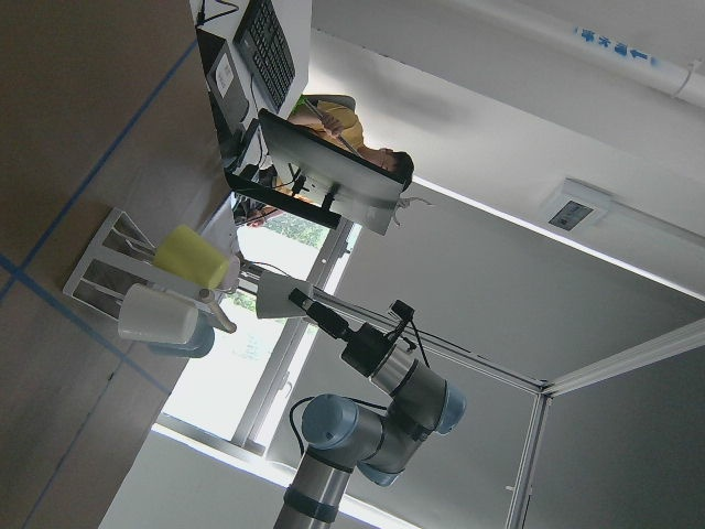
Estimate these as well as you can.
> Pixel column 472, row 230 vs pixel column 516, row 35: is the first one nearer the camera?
No.
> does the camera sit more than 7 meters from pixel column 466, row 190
No.
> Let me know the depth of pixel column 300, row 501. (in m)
About 0.74 meters.
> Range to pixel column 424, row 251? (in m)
About 2.83 meters.
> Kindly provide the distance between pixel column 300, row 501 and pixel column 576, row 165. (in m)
About 2.16 meters.
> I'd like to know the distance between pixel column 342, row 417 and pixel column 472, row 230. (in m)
About 2.29 meters.
